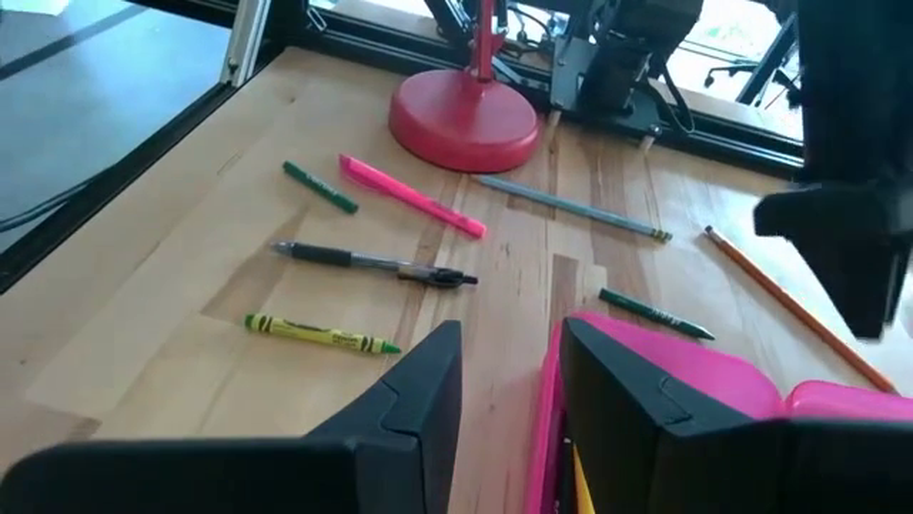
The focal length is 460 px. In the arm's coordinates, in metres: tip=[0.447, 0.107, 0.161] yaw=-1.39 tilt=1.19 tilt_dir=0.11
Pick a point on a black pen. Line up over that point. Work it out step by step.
Black pen: at (374, 263)
Going straight down, the gripper lands: below the picture
Error right in the picture: about -0.050 m
Error up in the picture: about 0.163 m
Picture right, in the arm's axes = (cos(yaw), sin(yaw)) = (cos(-1.39), sin(-1.39)) = (0.180, -0.984)
Picture up, in the arm's axes = (-sin(yaw), cos(yaw)) = (0.984, 0.180)
Move = error right * picture right + error up * picture up = -0.050 * (0.180, -0.984) + 0.163 * (0.984, 0.180) = (0.151, 0.079) m
New position = tip + move = (0.447, 0.107) + (0.151, 0.079) = (0.598, 0.186) m
Distance to move = sqrt(0.151^2 + 0.079^2) = 0.170 m
Lined up to begin with (within 0.02 m)? 0.170 >= 0.02, so no
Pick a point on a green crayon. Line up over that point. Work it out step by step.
Green crayon: at (318, 186)
Going straight down, the gripper lands: below the picture
Error right in the picture: about -0.104 m
Error up in the picture: about 0.233 m
Picture right, in the arm's axes = (cos(yaw), sin(yaw)) = (cos(-1.39), sin(-1.39)) = (0.180, -0.984)
Picture up, in the arm's axes = (-sin(yaw), cos(yaw)) = (0.984, 0.180)
Move = error right * picture right + error up * picture up = -0.104 * (0.180, -0.984) + 0.233 * (0.984, 0.180) = (0.211, 0.144) m
New position = tip + move = (0.447, 0.107) + (0.211, 0.144) = (0.658, 0.251) m
Distance to move = sqrt(0.211^2 + 0.144^2) = 0.255 m
Lined up to begin with (within 0.02 m)? 0.255 >= 0.02, so no
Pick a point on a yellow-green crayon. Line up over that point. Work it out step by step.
Yellow-green crayon: at (321, 333)
Going straight down, the gripper lands: below the picture
Error right in the picture: about -0.072 m
Error up in the picture: about 0.103 m
Picture right, in the arm's axes = (cos(yaw), sin(yaw)) = (cos(-1.39), sin(-1.39)) = (0.180, -0.984)
Picture up, in the arm's axes = (-sin(yaw), cos(yaw)) = (0.984, 0.180)
Move = error right * picture right + error up * picture up = -0.072 * (0.180, -0.984) + 0.103 * (0.984, 0.180) = (0.088, 0.089) m
New position = tip + move = (0.447, 0.107) + (0.088, 0.089) = (0.535, 0.196) m
Distance to move = sqrt(0.088^2 + 0.089^2) = 0.125 m
Lined up to begin with (within 0.02 m)? 0.125 >= 0.02, so no
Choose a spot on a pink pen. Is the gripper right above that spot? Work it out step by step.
Pink pen: at (412, 196)
Going straight down, the gripper lands: below the picture
Error right in the picture: about -0.031 m
Error up in the picture: about 0.237 m
Picture right, in the arm's axes = (cos(yaw), sin(yaw)) = (cos(-1.39), sin(-1.39)) = (0.180, -0.984)
Picture up, in the arm's axes = (-sin(yaw), cos(yaw)) = (0.984, 0.180)
Move = error right * picture right + error up * picture up = -0.031 * (0.180, -0.984) + 0.237 * (0.984, 0.180) = (0.228, 0.073) m
New position = tip + move = (0.447, 0.107) + (0.228, 0.073) = (0.675, 0.180) m
Distance to move = sqrt(0.228^2 + 0.073^2) = 0.239 m
Lined up (within 0.02 m)? 0.239 >= 0.02, so no
